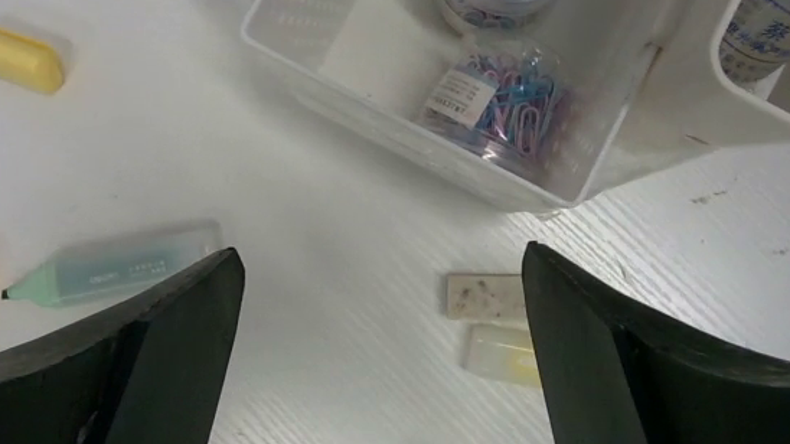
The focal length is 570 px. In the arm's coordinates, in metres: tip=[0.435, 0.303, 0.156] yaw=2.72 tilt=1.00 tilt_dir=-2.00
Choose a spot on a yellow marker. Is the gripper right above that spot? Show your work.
Yellow marker: at (16, 58)
Where the gripper would land: (390, 257)
Error right in the picture ≈ -0.174 m
Error up in the picture ≈ 0.094 m
Picture right, in the arm's axes = (cos(yaw), sin(yaw)) = (cos(2.72), sin(2.72)) = (-0.912, 0.409)
Picture up, in the arm's axes = (-sin(yaw), cos(yaw)) = (-0.409, -0.912)
Move = error right · picture right + error up · picture up = -0.174 · (-0.912, 0.409) + 0.094 · (-0.409, -0.912) = (0.120, -0.157) m
New position = tip + move = (0.435, 0.303) + (0.120, -0.157) = (0.555, 0.146) m
Distance to move = √(0.120² + (-0.157)²) = 0.198 m
Lined up (within 0.02 m)? 0.198 ≥ 0.02, so no
